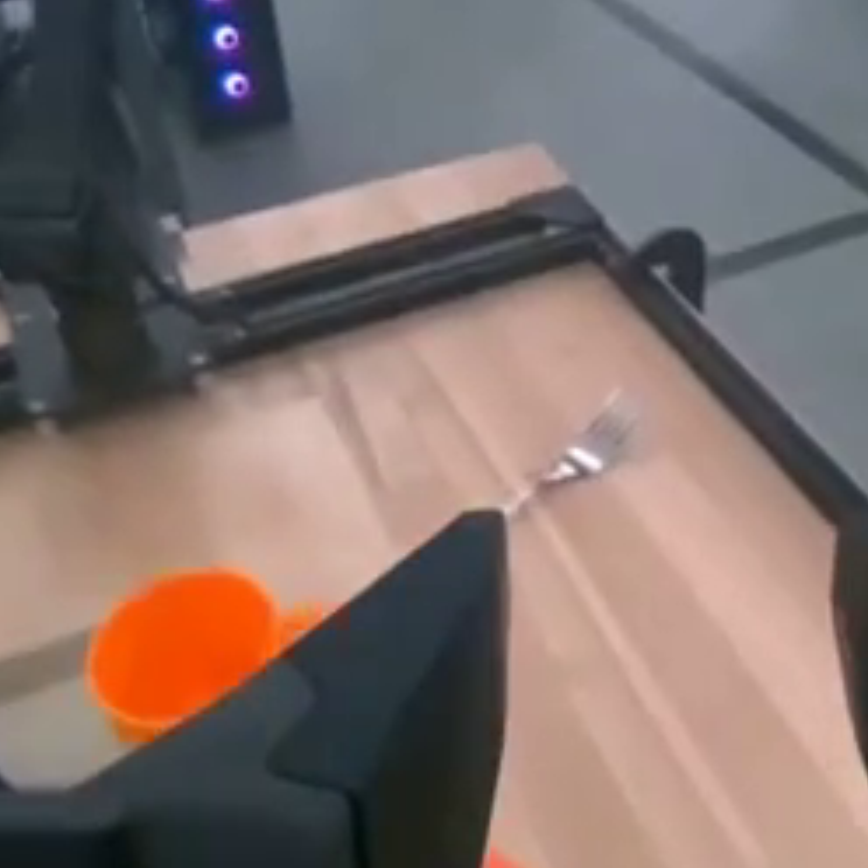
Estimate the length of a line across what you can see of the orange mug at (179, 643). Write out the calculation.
Real size ≈ 8.8 cm
Opposite edges: (94, 701), (263, 588)
Size in pixels = √((263 − 94)² + (701 − 588)²) = 203 px
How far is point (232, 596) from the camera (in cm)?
54.2
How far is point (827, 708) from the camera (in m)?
0.582
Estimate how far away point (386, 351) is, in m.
0.826
